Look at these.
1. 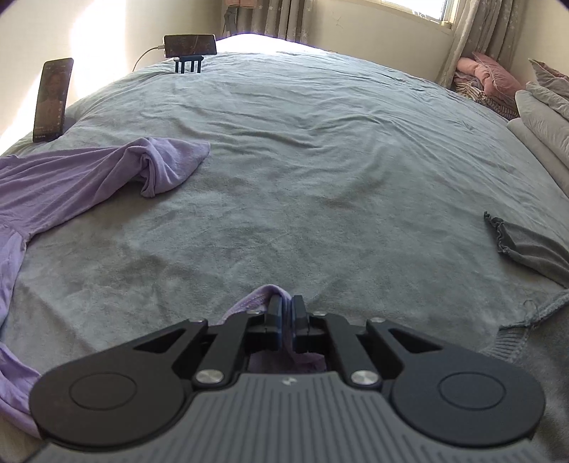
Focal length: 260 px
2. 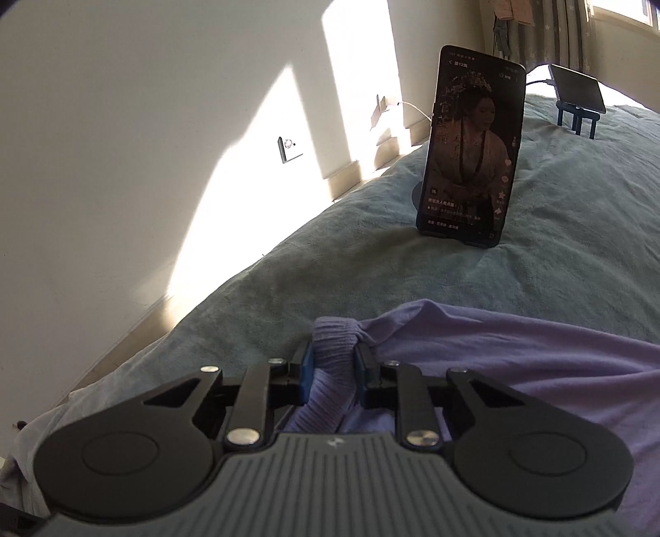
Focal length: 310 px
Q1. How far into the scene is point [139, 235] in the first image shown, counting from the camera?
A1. The scene depth at point [139, 235] in the first image shown is 8.7 inches.

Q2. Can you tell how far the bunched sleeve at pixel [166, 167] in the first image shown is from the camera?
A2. The bunched sleeve at pixel [166, 167] in the first image shown sits 10.5 inches from the camera.

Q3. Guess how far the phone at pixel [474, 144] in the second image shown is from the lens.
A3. Relative to the camera, the phone at pixel [474, 144] in the second image shown sits at a depth of 8.3 inches.

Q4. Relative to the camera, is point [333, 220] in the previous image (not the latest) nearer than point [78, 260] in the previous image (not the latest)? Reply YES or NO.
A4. NO

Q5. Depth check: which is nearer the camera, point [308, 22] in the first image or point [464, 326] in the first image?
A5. In the comparison between point [308, 22] in the first image and point [464, 326] in the first image, the closer to the camera is point [464, 326] in the first image.

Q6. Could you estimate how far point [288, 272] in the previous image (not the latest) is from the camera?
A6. Point [288, 272] in the previous image (not the latest) has a depth from the camera of 8.9 inches.

